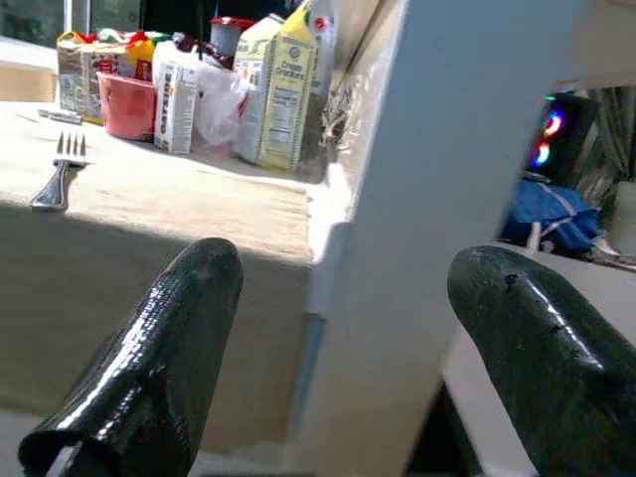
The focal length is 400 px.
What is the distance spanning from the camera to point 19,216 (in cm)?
26.2

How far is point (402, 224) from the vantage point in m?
0.26

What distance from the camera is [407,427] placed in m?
0.31

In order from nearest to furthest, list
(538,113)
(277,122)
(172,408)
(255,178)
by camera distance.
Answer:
(172,408)
(538,113)
(255,178)
(277,122)

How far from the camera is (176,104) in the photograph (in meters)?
0.54

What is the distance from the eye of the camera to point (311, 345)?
0.940 feet

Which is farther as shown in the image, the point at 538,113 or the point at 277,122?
the point at 277,122

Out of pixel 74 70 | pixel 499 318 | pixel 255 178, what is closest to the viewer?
pixel 499 318

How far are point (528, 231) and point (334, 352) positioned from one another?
74.2cm

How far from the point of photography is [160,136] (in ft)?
1.87

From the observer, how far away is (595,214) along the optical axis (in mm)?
922

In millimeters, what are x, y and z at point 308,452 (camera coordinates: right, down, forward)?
(-6, 180, 318)

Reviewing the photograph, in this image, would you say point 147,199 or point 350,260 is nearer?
point 350,260

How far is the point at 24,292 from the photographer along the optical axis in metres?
0.28

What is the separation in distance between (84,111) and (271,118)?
34.5 cm

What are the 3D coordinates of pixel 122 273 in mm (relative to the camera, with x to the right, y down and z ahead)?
(-133, 29, 272)

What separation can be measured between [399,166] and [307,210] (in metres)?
0.17

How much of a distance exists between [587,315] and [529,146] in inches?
7.98

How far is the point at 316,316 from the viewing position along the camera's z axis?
27.8 cm

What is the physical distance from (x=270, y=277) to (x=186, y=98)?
0.38m

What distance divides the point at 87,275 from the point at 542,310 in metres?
0.28

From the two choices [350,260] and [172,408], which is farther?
[350,260]

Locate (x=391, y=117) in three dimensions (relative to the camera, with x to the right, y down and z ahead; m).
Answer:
(0.045, -0.068, 0.237)
